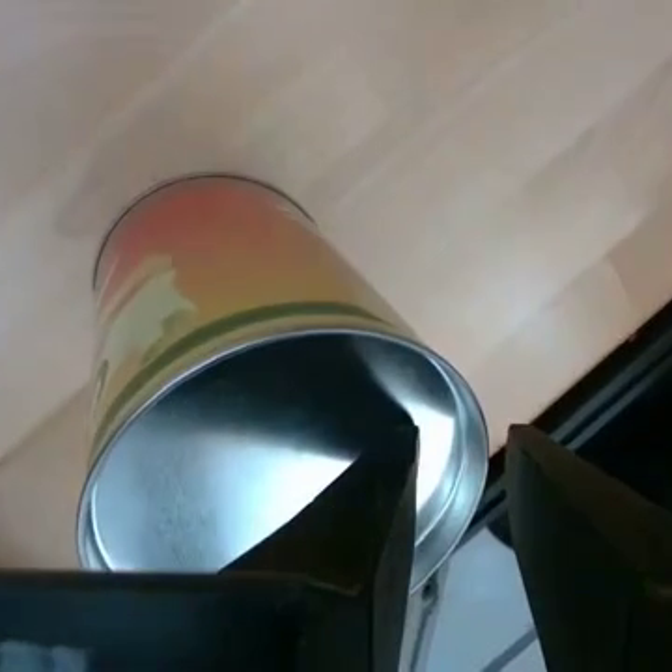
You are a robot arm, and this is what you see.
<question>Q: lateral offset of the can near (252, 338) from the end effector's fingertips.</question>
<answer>The left/right displacement of the can near (252, 338) relative to the tool tip is 3.3 cm to the left.</answer>
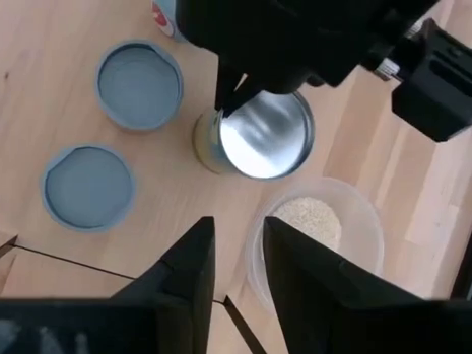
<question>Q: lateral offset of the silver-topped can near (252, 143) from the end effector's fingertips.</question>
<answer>The left/right displacement of the silver-topped can near (252, 143) relative to the tool tip is 2.0 cm to the right.</answer>
